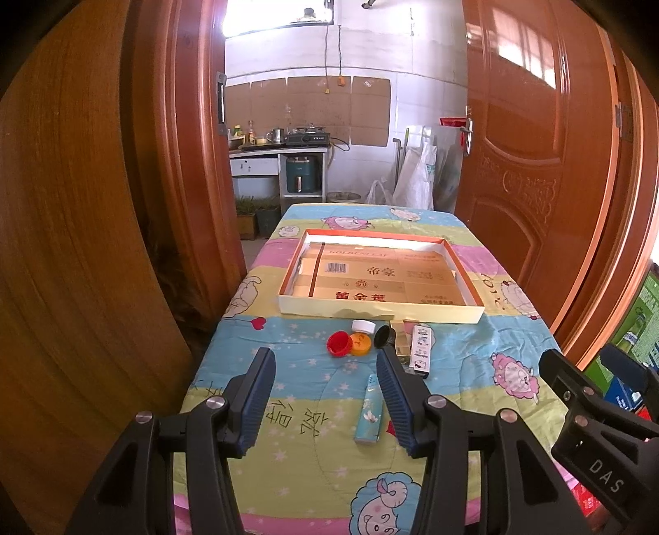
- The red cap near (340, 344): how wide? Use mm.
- 32 millimetres
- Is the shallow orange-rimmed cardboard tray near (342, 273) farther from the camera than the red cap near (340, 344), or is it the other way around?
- the shallow orange-rimmed cardboard tray
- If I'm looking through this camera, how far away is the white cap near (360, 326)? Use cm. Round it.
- 31 centimetres
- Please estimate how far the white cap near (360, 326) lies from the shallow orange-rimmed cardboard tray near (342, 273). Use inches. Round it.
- 5 inches
